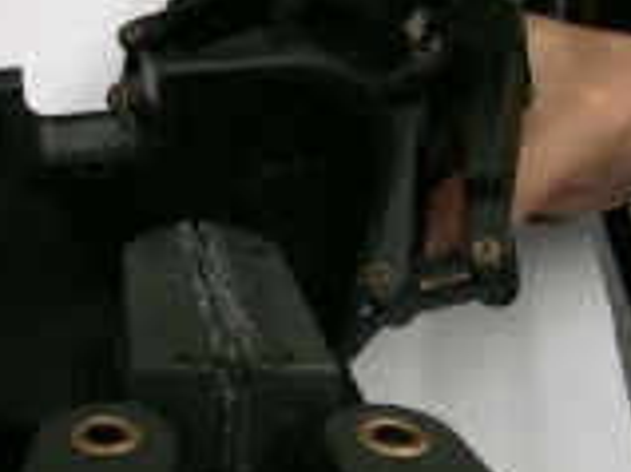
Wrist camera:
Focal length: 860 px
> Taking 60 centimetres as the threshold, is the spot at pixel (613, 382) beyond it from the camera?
No.
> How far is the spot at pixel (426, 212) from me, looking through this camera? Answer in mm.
Approximately 215 millimetres.
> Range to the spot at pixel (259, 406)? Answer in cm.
Approximately 8.1 centimetres.
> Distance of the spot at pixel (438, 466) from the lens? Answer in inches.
Approximately 2.9 inches.
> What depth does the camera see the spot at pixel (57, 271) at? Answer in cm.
Approximately 9.1 centimetres.
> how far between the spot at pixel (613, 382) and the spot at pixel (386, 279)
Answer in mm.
Approximately 119 millimetres.
